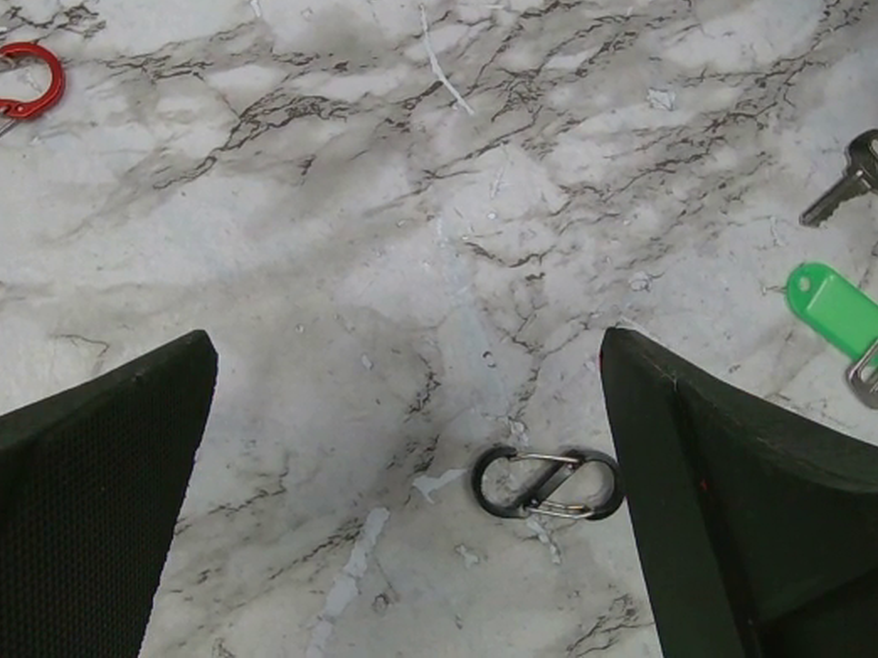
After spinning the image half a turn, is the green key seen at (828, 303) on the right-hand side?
No
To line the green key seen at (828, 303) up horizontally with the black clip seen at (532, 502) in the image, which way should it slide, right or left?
Left
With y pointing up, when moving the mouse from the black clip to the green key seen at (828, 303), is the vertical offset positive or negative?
Positive
